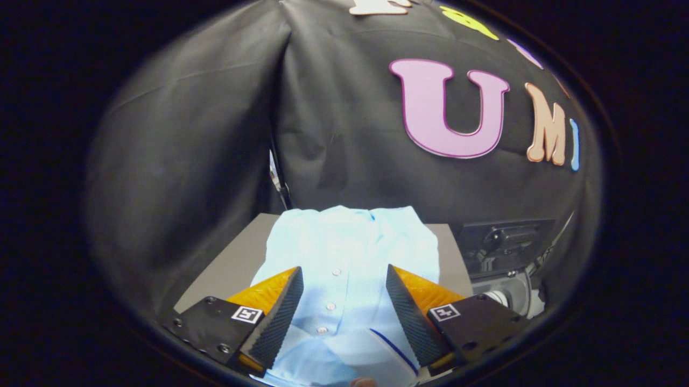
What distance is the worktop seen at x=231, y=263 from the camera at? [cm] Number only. 20.5
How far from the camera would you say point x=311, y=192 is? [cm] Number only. 49.2
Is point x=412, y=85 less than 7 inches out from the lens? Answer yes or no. No
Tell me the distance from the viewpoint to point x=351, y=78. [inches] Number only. 12.5
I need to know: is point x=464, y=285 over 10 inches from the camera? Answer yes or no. No
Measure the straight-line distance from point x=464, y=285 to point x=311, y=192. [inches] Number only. 17.4
